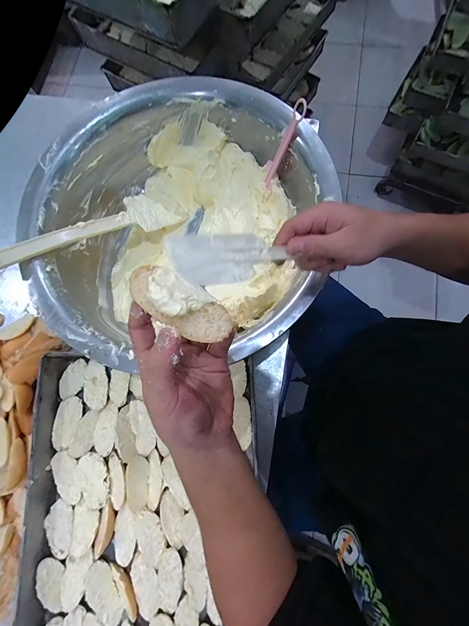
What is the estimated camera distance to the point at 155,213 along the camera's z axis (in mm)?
517

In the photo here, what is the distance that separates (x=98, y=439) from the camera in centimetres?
45.9

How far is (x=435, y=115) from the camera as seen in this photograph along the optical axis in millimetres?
899

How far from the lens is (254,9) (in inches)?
20.07

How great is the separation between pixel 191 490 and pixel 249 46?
72.7 cm

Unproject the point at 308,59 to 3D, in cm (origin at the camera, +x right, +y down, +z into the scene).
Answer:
(21.3, -72.8, 74.8)

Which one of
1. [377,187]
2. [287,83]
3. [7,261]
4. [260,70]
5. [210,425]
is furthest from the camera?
[377,187]

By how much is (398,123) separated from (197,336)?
4.251 feet

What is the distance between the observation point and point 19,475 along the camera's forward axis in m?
0.436

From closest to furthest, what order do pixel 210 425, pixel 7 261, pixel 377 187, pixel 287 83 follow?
pixel 210 425 → pixel 7 261 → pixel 287 83 → pixel 377 187

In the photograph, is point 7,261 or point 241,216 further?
point 241,216

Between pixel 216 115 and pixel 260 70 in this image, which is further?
pixel 260 70

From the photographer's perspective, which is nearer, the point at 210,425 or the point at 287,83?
the point at 210,425

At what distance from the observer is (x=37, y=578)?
0.405 m

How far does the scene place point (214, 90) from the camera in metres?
0.422

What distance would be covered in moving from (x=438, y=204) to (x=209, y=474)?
1.383m

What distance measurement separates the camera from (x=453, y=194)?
3.350 feet

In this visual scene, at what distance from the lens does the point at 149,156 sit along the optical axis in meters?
0.504

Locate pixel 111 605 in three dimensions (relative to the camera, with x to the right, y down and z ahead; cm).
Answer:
(-19.3, 45.8, 40.8)

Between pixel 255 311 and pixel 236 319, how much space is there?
0.036 metres

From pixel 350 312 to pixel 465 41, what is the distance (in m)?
0.887

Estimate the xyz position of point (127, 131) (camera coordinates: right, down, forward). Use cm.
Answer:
(-19.0, -32.3, 46.5)

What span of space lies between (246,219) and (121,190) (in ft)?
0.874
